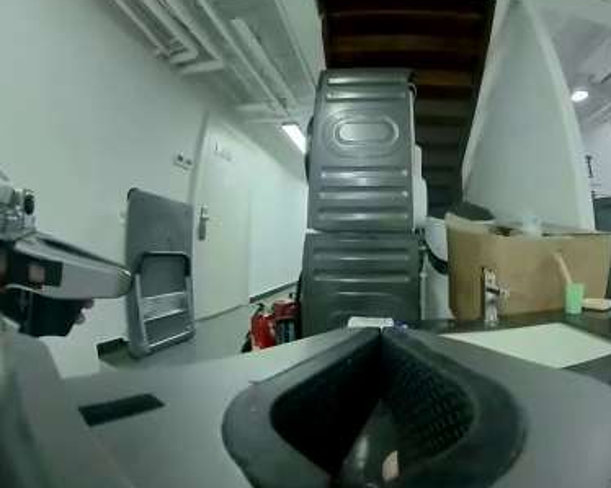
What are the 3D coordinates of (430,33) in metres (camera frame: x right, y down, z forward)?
(0.838, -1.585, 1.280)

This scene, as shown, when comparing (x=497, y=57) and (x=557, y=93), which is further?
(x=497, y=57)

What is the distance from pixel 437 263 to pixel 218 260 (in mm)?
2253

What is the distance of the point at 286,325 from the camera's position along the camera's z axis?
1507 mm

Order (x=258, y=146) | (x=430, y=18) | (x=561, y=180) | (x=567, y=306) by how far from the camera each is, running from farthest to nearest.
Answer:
1. (x=258, y=146)
2. (x=430, y=18)
3. (x=561, y=180)
4. (x=567, y=306)

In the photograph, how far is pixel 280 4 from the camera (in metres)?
1.281

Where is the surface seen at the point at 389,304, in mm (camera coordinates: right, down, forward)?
(344, 264, 1001)

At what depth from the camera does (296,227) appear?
4.837 metres

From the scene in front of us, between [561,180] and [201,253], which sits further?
[201,253]

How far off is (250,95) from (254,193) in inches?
50.58

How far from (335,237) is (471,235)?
1.847 ft

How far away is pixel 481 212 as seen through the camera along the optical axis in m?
1.411

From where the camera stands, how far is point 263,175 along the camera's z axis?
368.7cm

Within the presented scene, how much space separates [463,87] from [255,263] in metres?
3.212

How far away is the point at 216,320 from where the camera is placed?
259.3 cm

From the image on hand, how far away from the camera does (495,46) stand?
1.110 m

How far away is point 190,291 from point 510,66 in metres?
3.043

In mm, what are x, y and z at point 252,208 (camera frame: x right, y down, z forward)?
(-728, -476, 3438)

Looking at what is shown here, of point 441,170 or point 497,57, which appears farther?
point 441,170

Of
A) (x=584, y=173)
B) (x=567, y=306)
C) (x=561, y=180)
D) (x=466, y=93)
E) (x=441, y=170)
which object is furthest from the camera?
(x=441, y=170)

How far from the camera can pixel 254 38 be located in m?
1.634

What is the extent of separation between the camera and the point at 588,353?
0.295 metres

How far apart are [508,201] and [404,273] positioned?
3.639ft
